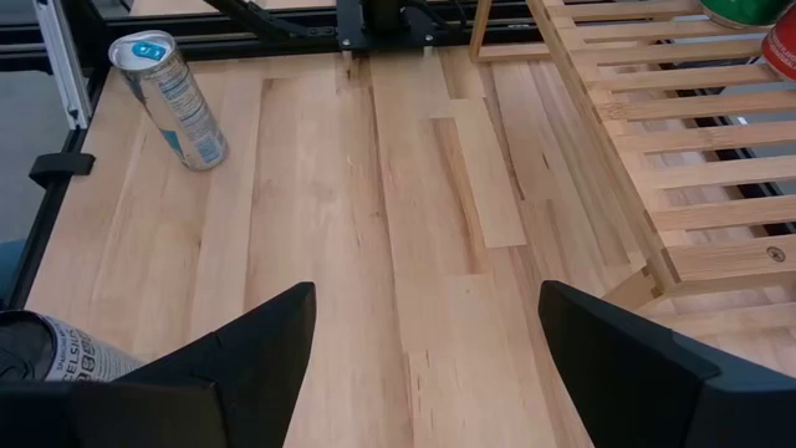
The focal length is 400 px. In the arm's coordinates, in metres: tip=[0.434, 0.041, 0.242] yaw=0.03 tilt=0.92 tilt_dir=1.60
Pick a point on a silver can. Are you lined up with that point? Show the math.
Silver can: pixel (144, 55)
Spot straight below the gripper: (406, 416)
Gap right in the image ≈ -0.216 m
Gap up in the image ≈ 0.249 m
Image right, in the arm's axes = (cos(yaw), sin(yaw)) = (cos(0.03), sin(0.03)) = (1.000, 0.030)
Image up, in the arm's axes = (-sin(yaw), cos(yaw)) = (-0.030, 1.000)
Move = gap right × image right + gap up × image up = -0.216 × (1.000, 0.030) + 0.249 × (-0.030, 1.000) = (-0.223, 0.243) m
Goal = tip + move = (0.434, 0.041) + (-0.223, 0.243) = (0.211, 0.284) m
Length of the move = √((-0.223)² + 0.243²) = 0.330 m
Lined up (within 0.02 m)? 0.330 ≥ 0.02, so no
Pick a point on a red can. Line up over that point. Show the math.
Red can: pixel (780, 39)
Spot straight below the gripper: (406, 416)
Gap right in the image ≈ 0.243 m
Gap up in the image ≈ 0.205 m
Image right, in the arm's axes = (cos(yaw), sin(yaw)) = (cos(0.03), sin(0.03)) = (1.000, 0.030)
Image up, in the arm's axes = (-sin(yaw), cos(yaw)) = (-0.030, 1.000)
Move = gap right × image right + gap up × image up = 0.243 × (1.000, 0.030) + 0.205 × (-0.030, 1.000) = (0.237, 0.212) m
Goal = tip + move = (0.434, 0.041) + (0.237, 0.212) = (0.671, 0.253) m
Length of the move = √(0.237² + 0.212²) = 0.318 m
Already lined up (within 0.02 m)? 0.318 ≥ 0.02, so no
